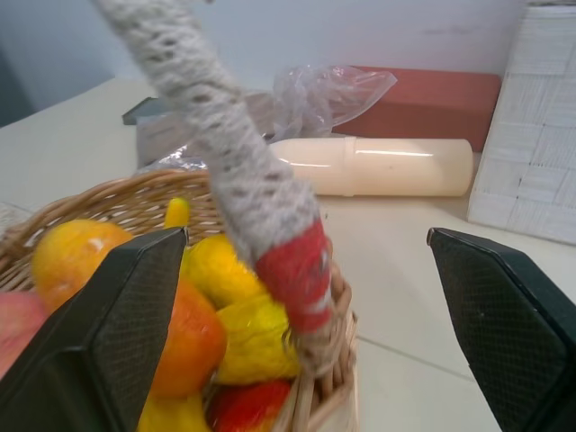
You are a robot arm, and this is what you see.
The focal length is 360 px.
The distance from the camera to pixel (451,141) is 36.0cm.
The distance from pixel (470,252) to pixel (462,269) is 0.6cm.
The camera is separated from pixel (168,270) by 8.9cm.
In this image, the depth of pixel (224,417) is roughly 16.2cm.
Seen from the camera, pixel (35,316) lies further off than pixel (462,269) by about 9.3cm.
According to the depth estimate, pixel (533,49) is 27.0cm from the camera.
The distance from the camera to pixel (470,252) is 8.0cm.
